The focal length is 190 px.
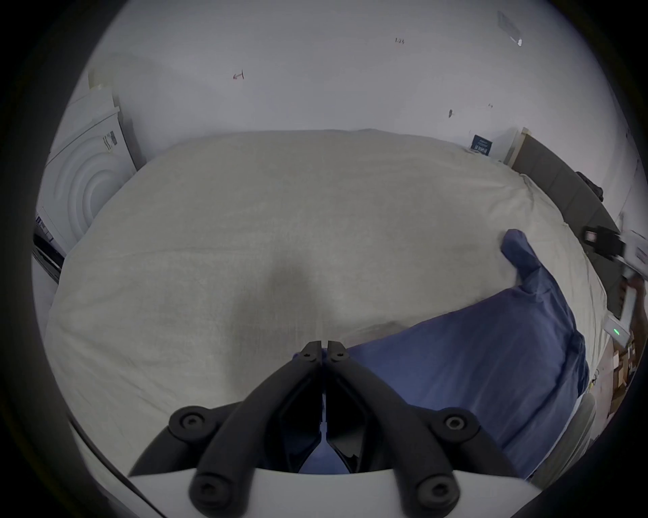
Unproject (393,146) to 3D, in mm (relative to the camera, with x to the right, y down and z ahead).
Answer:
(236, -387, 556)

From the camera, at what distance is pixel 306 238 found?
0.27 m

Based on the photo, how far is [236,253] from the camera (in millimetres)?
244

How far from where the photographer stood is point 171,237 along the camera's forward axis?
25.5 cm

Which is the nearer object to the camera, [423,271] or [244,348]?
[244,348]

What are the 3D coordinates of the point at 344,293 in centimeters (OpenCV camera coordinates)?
(2.3, 4.0, 22.0)

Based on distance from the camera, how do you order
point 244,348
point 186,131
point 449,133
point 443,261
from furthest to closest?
point 449,133 → point 186,131 → point 443,261 → point 244,348

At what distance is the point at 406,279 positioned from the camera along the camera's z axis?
0.772 ft

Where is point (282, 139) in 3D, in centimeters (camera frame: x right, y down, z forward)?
(-14.2, -40.4, 55.4)

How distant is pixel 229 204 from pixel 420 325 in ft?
1.14

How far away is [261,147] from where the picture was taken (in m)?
0.50

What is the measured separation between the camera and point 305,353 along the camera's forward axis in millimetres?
94

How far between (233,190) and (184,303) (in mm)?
241

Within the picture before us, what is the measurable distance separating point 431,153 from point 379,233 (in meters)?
0.54

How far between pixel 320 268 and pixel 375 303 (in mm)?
80

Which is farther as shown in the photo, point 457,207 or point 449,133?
point 449,133

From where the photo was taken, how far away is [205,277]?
0.717ft

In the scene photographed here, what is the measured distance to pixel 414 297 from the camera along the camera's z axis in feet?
0.72

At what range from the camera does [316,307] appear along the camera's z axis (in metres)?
0.21

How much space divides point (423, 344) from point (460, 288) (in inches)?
4.65

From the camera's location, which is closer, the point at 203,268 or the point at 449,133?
the point at 203,268

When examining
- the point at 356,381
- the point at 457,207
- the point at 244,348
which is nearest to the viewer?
the point at 356,381

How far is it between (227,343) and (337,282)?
0.471 feet
